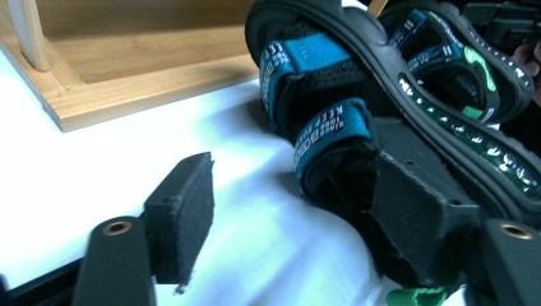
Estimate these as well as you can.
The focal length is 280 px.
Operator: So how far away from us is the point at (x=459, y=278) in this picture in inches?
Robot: 2.7 inches
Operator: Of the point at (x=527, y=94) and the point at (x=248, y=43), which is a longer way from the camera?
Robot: The point at (x=527, y=94)
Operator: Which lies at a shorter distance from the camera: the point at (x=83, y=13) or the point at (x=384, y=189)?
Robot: The point at (x=384, y=189)
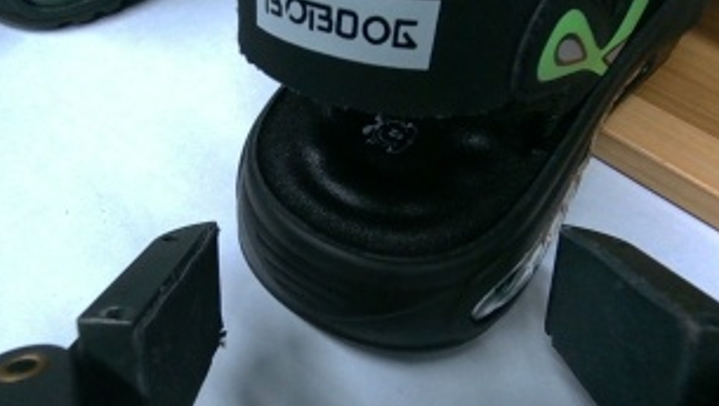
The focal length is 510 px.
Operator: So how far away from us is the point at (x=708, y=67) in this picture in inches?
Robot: 6.6 inches
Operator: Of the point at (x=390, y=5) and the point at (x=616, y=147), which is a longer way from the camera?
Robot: The point at (x=616, y=147)
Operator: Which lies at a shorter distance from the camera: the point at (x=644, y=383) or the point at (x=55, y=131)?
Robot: The point at (x=644, y=383)
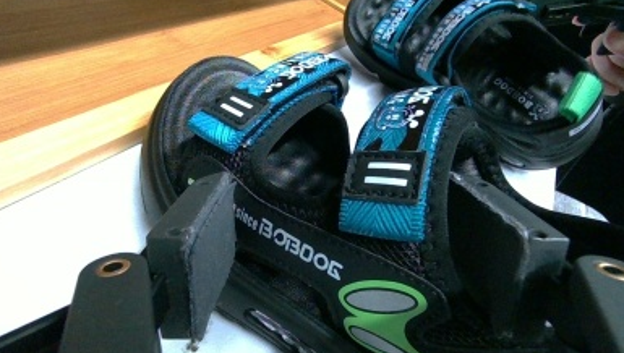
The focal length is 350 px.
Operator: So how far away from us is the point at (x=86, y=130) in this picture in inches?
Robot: 5.5 inches
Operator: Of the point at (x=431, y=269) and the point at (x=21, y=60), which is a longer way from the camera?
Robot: The point at (x=21, y=60)
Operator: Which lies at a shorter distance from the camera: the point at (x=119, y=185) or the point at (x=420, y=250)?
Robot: The point at (x=420, y=250)
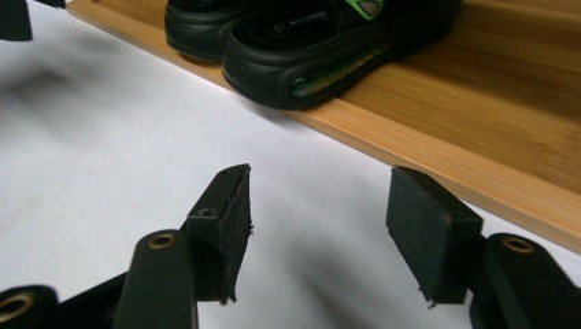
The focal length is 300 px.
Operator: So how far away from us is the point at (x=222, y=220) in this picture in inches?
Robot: 2.7 inches
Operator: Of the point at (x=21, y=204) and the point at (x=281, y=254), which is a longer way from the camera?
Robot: The point at (x=21, y=204)
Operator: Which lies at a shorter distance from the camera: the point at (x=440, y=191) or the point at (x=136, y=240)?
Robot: The point at (x=440, y=191)
